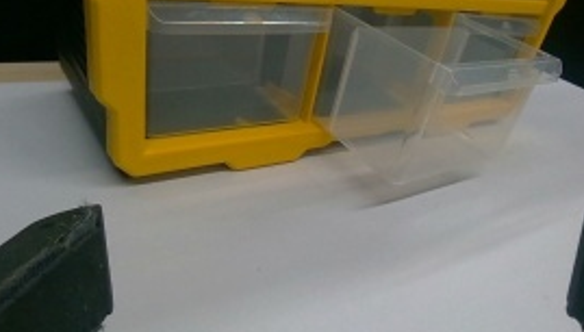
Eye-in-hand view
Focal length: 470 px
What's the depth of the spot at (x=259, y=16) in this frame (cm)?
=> 27.2cm
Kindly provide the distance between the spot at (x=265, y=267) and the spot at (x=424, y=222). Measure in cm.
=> 11.9cm
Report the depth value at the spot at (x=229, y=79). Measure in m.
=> 0.296m
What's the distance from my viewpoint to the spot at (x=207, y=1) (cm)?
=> 25.7cm
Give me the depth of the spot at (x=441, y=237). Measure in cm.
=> 29.5cm
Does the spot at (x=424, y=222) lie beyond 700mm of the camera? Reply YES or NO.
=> NO
